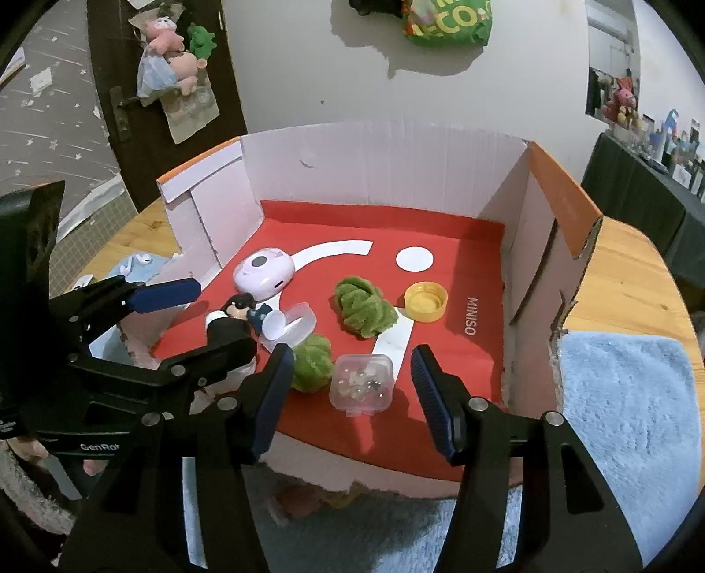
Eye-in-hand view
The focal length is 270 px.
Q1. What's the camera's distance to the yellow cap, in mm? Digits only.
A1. 188

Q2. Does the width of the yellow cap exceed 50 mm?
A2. no

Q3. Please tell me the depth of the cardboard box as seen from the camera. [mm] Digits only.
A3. 220

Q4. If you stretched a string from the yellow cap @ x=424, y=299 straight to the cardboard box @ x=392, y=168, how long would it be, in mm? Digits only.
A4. 117

